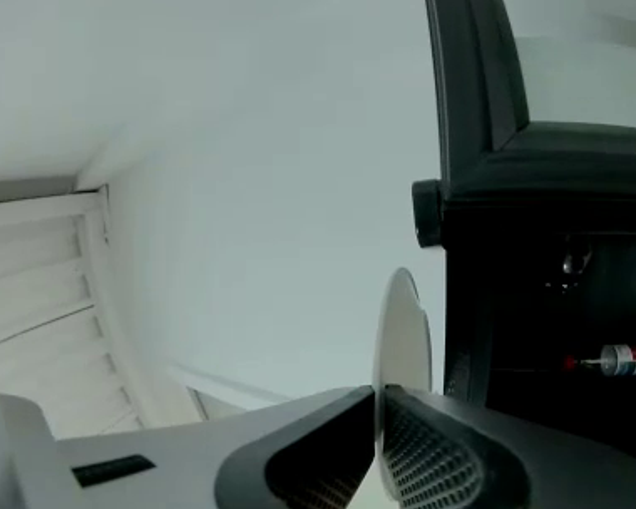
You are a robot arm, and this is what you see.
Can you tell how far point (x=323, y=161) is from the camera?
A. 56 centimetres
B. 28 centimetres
A
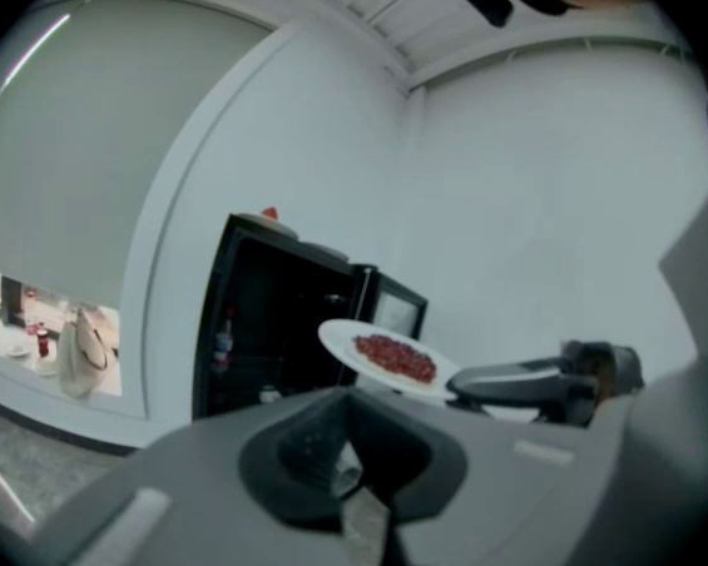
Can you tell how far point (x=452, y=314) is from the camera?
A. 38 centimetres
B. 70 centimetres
B
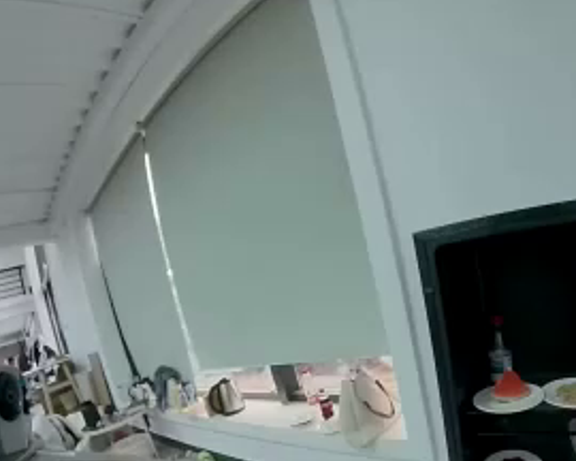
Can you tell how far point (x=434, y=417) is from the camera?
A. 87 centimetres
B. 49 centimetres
A
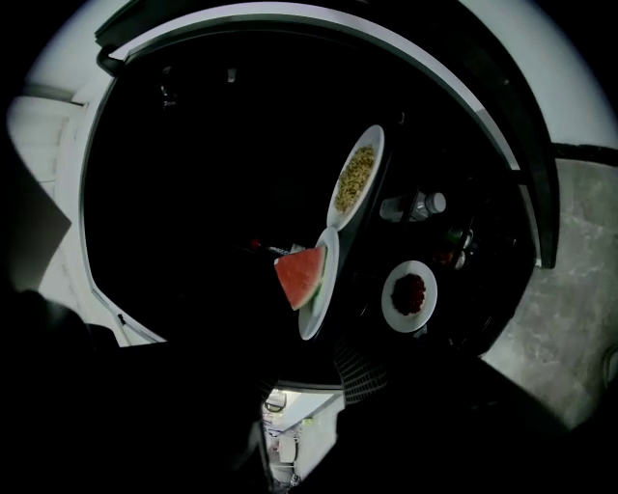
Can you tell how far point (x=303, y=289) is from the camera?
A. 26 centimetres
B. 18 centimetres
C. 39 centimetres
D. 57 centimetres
B
